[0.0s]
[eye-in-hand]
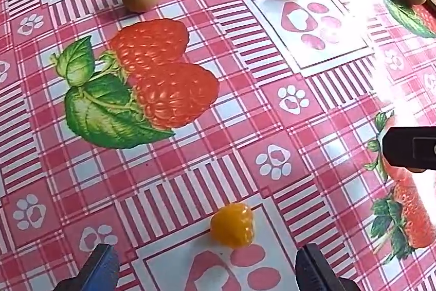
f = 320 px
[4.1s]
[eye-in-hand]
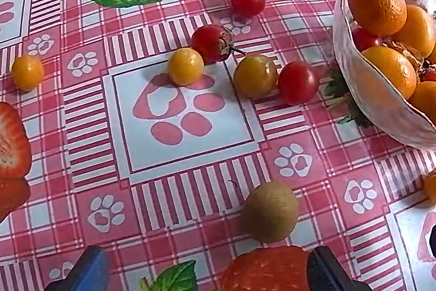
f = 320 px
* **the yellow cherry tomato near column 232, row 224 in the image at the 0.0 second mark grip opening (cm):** 2.0
